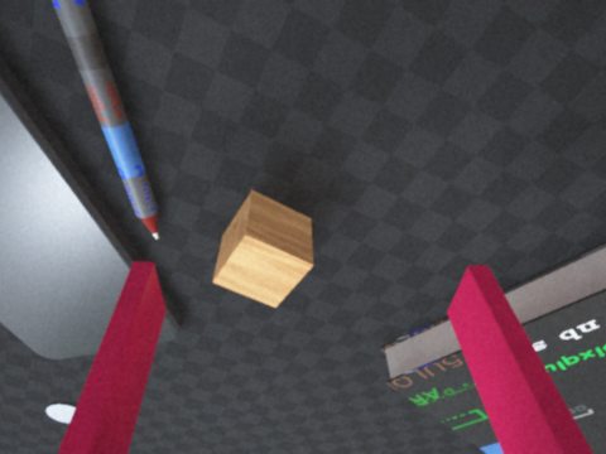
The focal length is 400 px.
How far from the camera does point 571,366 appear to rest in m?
0.17

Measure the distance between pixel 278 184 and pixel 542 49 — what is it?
81 millimetres

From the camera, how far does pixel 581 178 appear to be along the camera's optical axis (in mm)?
132

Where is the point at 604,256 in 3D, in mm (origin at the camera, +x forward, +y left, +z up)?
(149, -107, -11)

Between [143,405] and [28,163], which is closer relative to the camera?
[28,163]

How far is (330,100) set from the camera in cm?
11.4

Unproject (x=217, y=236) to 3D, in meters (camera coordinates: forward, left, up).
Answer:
(0.145, 0.032, -0.003)

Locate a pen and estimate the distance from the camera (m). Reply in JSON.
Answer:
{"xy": [107, 106], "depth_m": 0.106}

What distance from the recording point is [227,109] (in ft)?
0.38

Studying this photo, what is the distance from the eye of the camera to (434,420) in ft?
0.77

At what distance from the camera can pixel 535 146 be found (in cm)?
12.5

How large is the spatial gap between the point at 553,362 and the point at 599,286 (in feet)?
0.13

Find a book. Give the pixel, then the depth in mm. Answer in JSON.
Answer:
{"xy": [585, 343], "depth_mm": 158}

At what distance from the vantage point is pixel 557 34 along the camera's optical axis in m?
0.10

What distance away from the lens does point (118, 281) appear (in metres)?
0.15

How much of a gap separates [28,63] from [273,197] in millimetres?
79

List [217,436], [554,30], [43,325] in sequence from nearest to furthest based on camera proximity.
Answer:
1. [554,30]
2. [43,325]
3. [217,436]

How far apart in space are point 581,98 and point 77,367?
0.772ft

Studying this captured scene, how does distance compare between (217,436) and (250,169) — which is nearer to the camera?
(250,169)

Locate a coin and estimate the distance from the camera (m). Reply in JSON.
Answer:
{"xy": [61, 410], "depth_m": 0.222}

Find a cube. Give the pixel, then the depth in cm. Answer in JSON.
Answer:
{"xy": [264, 250], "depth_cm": 11.8}
